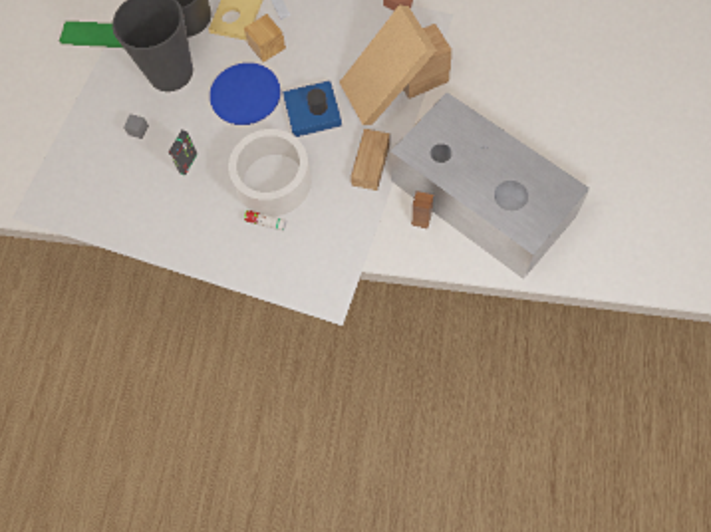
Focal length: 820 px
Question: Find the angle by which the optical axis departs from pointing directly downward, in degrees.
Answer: Roughly 21 deg.

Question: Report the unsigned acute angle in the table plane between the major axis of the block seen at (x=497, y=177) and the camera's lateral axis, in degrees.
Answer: Roughly 41 deg.

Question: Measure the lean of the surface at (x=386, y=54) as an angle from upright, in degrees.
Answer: Roughly 40 deg.

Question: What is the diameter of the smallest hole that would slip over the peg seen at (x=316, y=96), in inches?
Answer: Roughly 0.9 inches.

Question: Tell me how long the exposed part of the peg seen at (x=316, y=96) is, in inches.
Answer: Roughly 1.0 inches.

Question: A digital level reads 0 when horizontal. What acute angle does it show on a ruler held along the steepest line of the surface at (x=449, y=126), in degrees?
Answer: Roughly 0 deg.

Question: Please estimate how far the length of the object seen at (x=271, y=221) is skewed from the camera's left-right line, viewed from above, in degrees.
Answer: Roughly 16 deg.

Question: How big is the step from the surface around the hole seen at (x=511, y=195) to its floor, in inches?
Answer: Roughly 1.5 inches.

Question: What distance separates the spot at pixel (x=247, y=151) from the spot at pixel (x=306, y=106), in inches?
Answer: Roughly 4.0 inches.

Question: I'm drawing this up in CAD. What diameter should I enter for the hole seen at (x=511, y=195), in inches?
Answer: Roughly 1.4 inches.

